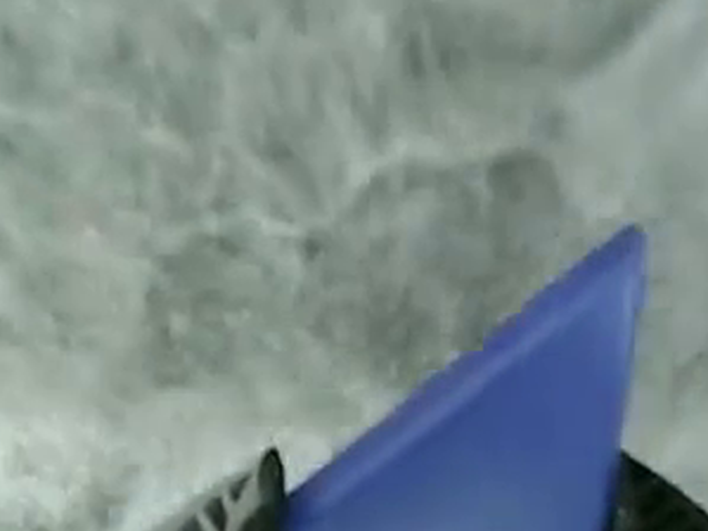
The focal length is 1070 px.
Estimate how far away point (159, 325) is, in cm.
13.6
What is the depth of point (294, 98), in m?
0.123
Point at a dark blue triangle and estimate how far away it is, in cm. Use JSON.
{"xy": [481, 503], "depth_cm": 11.6}
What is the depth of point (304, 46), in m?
0.120
